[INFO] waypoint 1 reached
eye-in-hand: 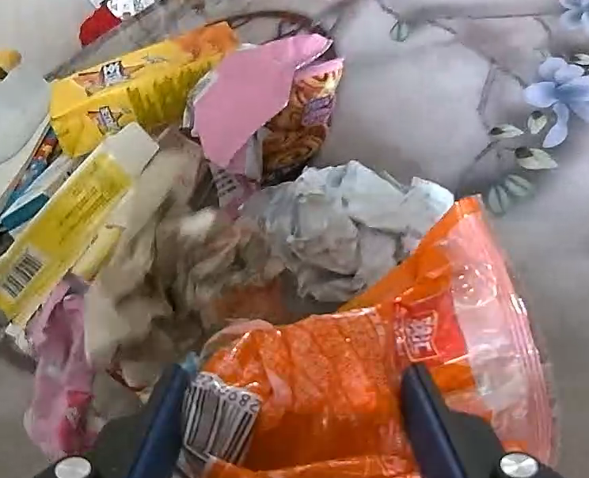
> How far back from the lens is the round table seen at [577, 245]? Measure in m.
0.190 m
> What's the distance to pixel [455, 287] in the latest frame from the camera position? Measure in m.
0.118 m
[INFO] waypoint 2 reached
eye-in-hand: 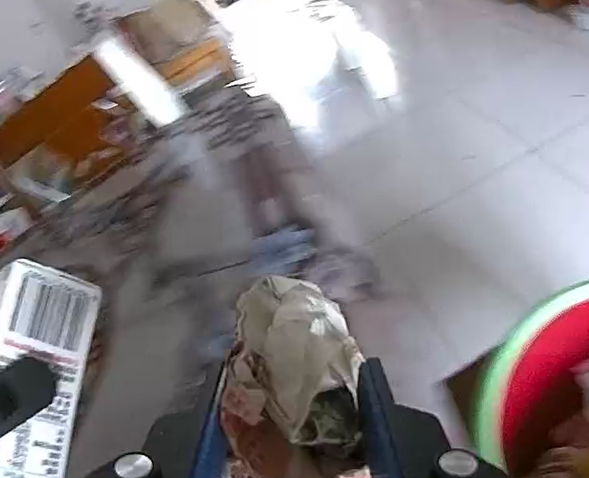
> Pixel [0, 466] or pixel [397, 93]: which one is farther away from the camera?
pixel [397, 93]
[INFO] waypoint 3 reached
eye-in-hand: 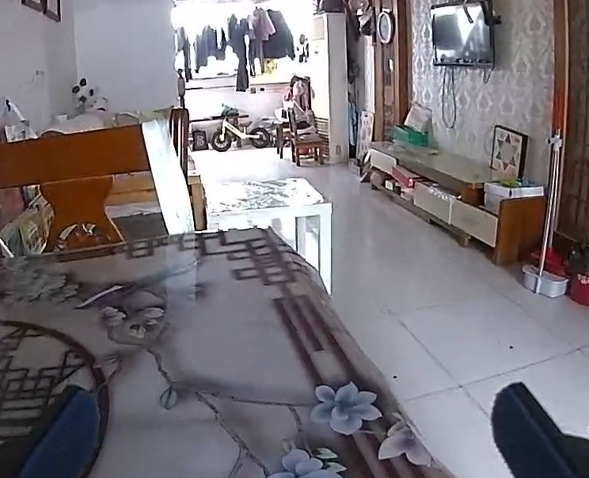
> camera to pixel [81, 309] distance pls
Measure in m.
0.557 m
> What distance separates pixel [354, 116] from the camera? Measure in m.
5.030 m
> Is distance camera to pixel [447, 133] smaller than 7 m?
yes
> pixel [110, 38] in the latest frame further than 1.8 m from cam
yes
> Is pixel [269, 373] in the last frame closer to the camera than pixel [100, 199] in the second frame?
yes
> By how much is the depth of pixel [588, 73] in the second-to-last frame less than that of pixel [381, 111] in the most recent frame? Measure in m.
2.826 m
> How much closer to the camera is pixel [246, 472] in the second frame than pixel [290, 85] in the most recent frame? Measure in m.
5.120 m
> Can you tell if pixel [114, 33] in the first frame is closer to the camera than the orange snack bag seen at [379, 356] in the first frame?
no
